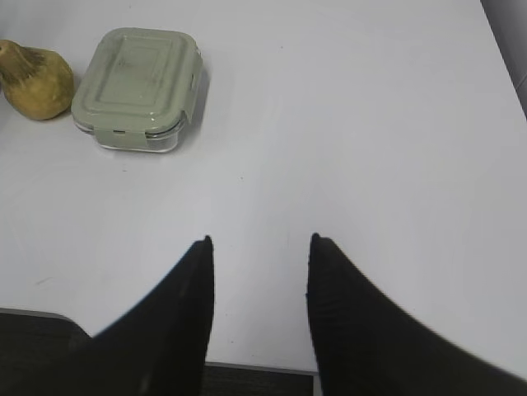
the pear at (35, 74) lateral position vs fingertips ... 21.0 cm left
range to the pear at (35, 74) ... 38.9 cm
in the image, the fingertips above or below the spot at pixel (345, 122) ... below
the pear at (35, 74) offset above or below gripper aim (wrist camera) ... 0.6 cm up
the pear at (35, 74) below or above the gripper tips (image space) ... above
